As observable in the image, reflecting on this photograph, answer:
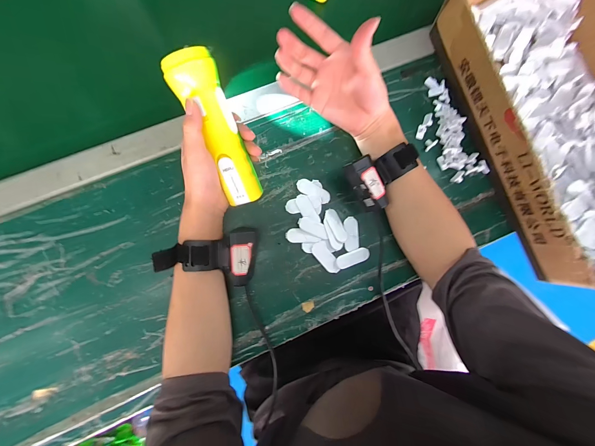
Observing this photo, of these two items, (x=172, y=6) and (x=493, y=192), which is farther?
(x=172, y=6)

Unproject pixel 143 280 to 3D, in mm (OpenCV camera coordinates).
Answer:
(-201, 75, 346)

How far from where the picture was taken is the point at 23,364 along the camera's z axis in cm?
32.9

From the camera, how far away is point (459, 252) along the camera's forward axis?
322 mm

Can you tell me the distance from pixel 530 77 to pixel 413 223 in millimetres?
296

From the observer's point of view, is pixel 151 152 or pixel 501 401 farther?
pixel 151 152

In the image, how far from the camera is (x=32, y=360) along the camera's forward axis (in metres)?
0.33

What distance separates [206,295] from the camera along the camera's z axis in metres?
0.32

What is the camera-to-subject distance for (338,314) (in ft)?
1.22

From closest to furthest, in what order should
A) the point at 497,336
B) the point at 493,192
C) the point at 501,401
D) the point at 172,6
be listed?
the point at 501,401 → the point at 497,336 → the point at 493,192 → the point at 172,6

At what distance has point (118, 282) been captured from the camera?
344 millimetres

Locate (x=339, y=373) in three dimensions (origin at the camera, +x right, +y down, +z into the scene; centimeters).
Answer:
(6.9, 24.9, 43.8)

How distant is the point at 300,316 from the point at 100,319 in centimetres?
25.5

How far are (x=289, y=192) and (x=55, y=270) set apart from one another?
0.32 m

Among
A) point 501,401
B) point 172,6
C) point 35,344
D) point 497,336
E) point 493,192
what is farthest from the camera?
point 172,6

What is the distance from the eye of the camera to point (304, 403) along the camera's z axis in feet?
1.44

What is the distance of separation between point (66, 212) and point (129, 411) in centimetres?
26.6

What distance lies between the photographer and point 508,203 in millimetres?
391

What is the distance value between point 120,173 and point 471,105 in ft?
1.61

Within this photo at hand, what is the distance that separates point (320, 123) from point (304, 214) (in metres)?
0.13

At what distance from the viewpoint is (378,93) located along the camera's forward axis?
0.31 m

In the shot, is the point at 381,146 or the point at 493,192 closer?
the point at 381,146

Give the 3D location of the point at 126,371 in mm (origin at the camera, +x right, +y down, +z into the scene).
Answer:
(-219, 191, 340)
